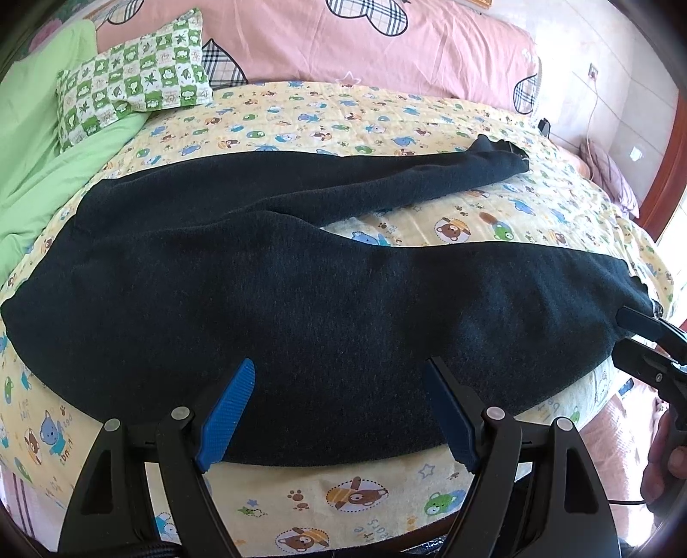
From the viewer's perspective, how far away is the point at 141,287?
5.94 inches

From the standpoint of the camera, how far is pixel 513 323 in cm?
15.2

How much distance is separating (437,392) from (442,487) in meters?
0.065

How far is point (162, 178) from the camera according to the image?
0.212 meters

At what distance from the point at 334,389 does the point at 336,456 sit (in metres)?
0.035

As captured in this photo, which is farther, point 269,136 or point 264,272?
point 269,136

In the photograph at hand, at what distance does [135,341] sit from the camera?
131 mm

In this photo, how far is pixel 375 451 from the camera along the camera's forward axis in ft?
0.366

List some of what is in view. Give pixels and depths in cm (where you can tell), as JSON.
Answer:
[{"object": "light green quilt", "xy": [38, 163]}, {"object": "green checked pillow", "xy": [132, 86]}, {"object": "yellow bear-print bed sheet", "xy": [386, 112], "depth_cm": 41.1}]

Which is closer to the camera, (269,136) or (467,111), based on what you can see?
(269,136)

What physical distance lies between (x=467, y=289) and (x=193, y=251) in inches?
7.67

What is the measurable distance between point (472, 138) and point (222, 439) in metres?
0.537

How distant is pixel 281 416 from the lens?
119mm

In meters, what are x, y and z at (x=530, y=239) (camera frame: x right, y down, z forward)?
(0.197, -0.050, 0.215)

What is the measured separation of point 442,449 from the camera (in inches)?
4.46

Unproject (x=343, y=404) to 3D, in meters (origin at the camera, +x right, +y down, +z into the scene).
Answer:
(0.002, 0.059, 0.124)

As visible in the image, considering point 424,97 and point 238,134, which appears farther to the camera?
point 424,97

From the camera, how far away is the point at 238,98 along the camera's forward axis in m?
0.409
